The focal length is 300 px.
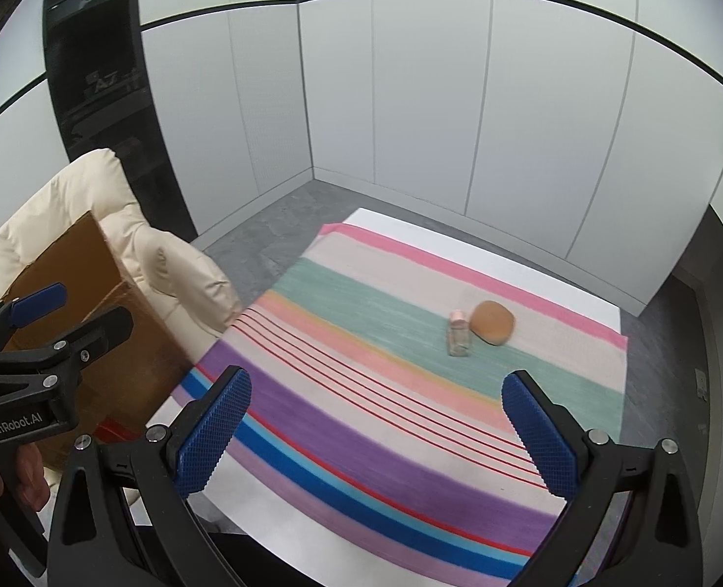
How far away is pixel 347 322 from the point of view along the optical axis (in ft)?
1.34

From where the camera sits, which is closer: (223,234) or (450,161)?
(450,161)

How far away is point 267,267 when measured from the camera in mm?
1161

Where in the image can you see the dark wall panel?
(104, 85)

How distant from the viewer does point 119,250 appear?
0.49 m

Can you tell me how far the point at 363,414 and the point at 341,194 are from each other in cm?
134.3

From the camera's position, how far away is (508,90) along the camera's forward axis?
0.74 meters

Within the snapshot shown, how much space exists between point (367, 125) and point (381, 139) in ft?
0.31

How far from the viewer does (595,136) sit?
642 mm

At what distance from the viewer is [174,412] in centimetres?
31.6

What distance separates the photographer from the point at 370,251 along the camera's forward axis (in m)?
0.50

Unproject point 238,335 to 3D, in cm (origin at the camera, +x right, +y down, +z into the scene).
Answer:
(-17.3, 5.9, 39.6)

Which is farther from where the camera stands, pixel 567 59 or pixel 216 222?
pixel 216 222

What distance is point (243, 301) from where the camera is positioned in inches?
41.50

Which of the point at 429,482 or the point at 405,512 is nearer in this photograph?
the point at 405,512

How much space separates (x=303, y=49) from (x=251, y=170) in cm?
65.6

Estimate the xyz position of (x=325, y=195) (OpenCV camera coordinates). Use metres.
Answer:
(-0.188, -0.501, 1.493)

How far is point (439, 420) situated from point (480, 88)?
1020mm
